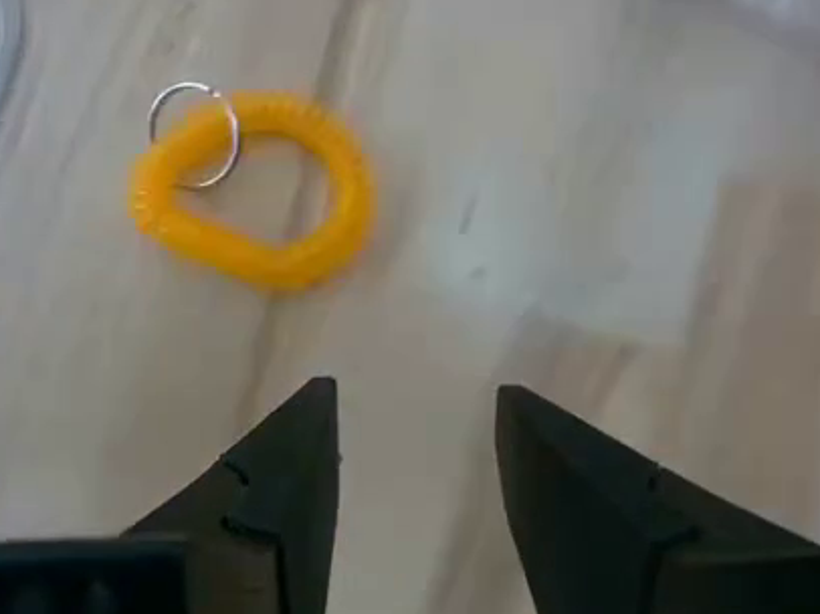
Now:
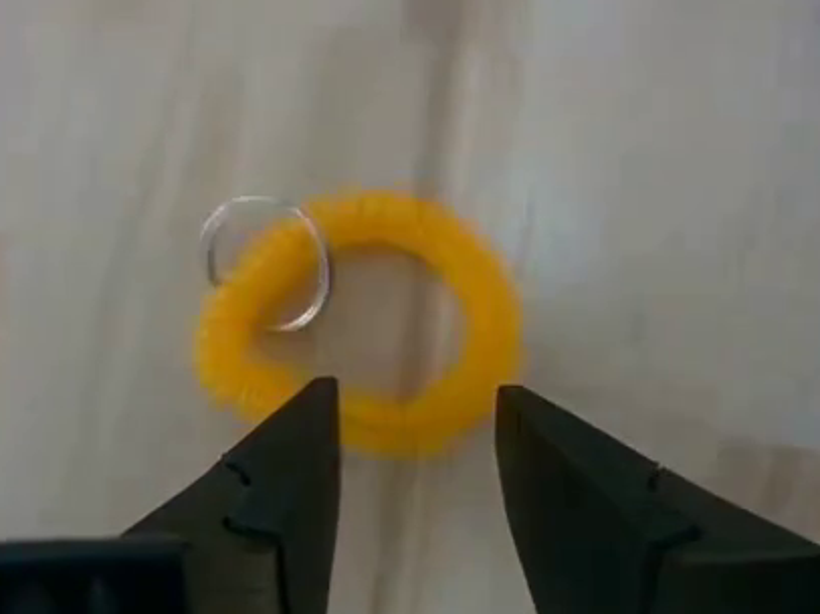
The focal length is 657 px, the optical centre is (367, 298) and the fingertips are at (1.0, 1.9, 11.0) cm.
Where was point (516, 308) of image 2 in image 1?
[376, 192]
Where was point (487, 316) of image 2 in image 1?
[353, 197]
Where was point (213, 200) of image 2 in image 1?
[160, 83]
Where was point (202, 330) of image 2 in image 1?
[137, 179]
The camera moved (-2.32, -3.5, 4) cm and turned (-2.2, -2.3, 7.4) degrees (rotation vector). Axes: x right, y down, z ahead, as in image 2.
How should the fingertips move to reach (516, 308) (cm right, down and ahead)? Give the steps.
Same point in image 1: (376, 192)
Lens distortion: small
Corrected for the turn = (376, 192) rotated by (2.2, 2.3, -7.4) degrees = (387, 164)
Shift in y = 164 − 308 = -144 px
Pixels from centre = 164 − 298 = -134 px
Depth = (focal length × move down − pixels from centre × move ahead) / shift = (657 × (-3.5) − (-134) × 4) / (-144) = (-2299.5 − (-536)) / (-144) = -1763.5 / (-144) = 12.2 cm
Right of the camera = (x − centre x) × depth / focal length = (516 − 367) × 12.2 / 657 = 2.8 cm
Down from the camera = (y − centre y) × depth / focal length = (308 − 298) × 12.2 / 657 = 0.2 cm
From the fingertips = (right, down, depth) − fingertips = (2.8, 0.2, 12.2) − (1.0, 1.9, 11.0) = (1.8, -1.7, 1.2) cm
Between the fingers? no
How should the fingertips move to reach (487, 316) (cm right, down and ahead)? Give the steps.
Same point in image 1: (353, 197)
Lens distortion: small
Corrected for the turn = (353, 197) rotated by (2.2, 2.3, -7.4) degrees = (365, 172)
Shift in y = 172 − 316 = -144 px
Pixels from centre = 172 − 298 = -126 px
Depth = (focal length × move down − pixels from centre × move ahead) / shift = (657 × (-3.5) − (-126) × 4) / (-144) = (-2299.5 − (-504)) / (-144) = -1795.5 / (-144) = 12.5 cm
Right of the camera = (x − centre x) × depth / focal length = (487 − 367) × 12.5 / 657 = 2.3 cm
Down from the camera = (y − centre y) × depth / focal length = (316 − 298) × 12.5 / 657 = 0.3 cm
From the fingertips = (right, down, depth) − fingertips = (2.3, 0.3, 12.5) − (1.0, 1.9, 11.0) = (1.3, -1.6, 1.5) cm
Between the fingers? no
